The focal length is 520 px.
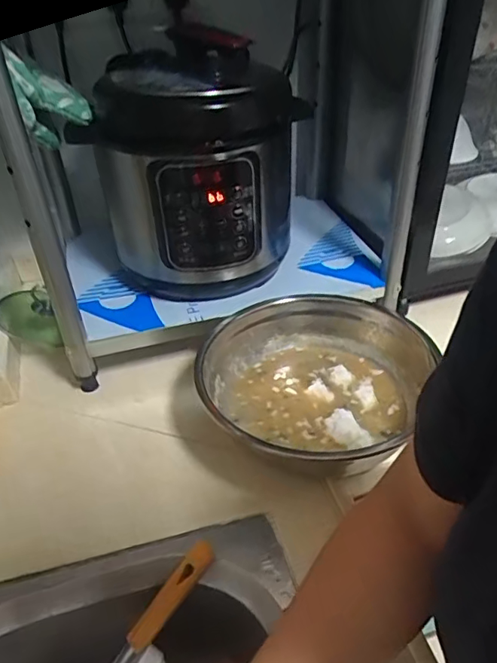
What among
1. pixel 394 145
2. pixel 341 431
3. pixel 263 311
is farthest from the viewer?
pixel 394 145

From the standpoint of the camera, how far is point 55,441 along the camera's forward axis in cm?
68.6

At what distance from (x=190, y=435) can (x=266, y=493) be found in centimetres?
12.9

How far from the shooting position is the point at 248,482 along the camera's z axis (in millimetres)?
599

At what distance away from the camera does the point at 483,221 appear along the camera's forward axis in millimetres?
984

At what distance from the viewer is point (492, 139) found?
3.690 ft

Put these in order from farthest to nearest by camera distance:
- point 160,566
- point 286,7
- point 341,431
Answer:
point 286,7 > point 341,431 > point 160,566

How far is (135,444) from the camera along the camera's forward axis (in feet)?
2.183

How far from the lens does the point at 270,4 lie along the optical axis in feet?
2.652

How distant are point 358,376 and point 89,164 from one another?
0.500 m

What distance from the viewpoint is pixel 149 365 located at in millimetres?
775

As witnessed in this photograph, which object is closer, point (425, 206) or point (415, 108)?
point (415, 108)

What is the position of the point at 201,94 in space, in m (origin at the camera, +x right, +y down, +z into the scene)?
(-0.054, -0.270, 0.590)

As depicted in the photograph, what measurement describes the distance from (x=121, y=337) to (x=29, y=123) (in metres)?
0.281

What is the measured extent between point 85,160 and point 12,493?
0.462 m

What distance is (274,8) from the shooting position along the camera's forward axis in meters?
0.828

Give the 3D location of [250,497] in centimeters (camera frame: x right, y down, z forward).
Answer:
(0.2, 18.9, 58.7)

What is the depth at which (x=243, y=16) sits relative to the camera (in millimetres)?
723

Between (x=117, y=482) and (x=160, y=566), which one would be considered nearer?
(x=160, y=566)

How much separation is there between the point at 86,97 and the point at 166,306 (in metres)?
0.295

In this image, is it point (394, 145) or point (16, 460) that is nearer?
point (16, 460)

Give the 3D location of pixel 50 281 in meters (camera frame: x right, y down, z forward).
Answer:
(-0.244, -0.062, 0.639)

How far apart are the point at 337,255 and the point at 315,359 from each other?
0.209 metres
